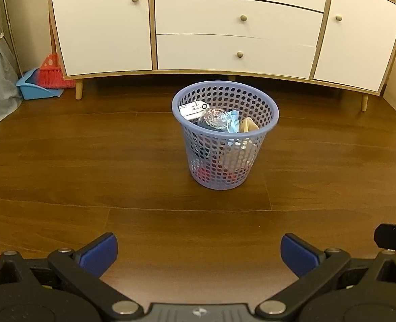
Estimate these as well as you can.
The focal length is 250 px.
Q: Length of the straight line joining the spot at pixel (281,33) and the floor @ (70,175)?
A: Roughly 839 millimeters
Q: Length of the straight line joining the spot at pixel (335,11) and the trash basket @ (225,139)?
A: Roughly 702 millimeters
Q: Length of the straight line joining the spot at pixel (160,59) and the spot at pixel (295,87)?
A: Roughly 652 millimeters
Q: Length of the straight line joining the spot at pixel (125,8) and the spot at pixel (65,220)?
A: Roughly 690 millimeters
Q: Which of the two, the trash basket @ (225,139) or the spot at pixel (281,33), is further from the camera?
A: The spot at pixel (281,33)
